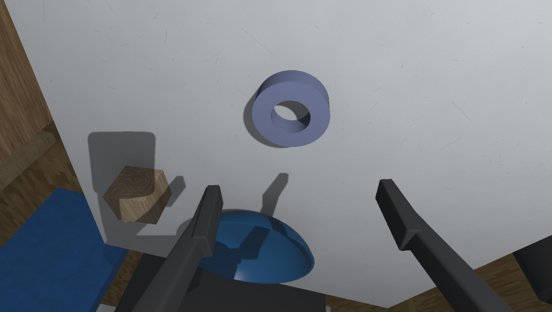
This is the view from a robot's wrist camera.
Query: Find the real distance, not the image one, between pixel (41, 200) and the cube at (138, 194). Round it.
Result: About 88 inches
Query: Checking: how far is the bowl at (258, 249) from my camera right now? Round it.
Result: About 16 inches
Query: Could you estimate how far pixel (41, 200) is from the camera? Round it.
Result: About 73 inches
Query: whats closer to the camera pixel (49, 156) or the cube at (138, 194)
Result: The cube at (138, 194)
